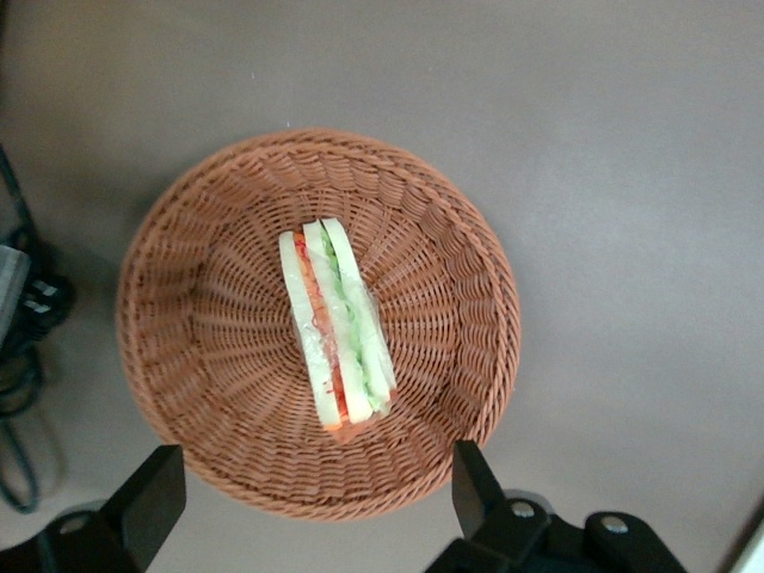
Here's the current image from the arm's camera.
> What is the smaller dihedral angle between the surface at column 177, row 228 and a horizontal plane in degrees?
59 degrees.
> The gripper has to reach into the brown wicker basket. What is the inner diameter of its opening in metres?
0.273 metres.
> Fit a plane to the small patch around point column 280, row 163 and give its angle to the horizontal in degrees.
58 degrees.
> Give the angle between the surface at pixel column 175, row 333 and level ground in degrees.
61 degrees.
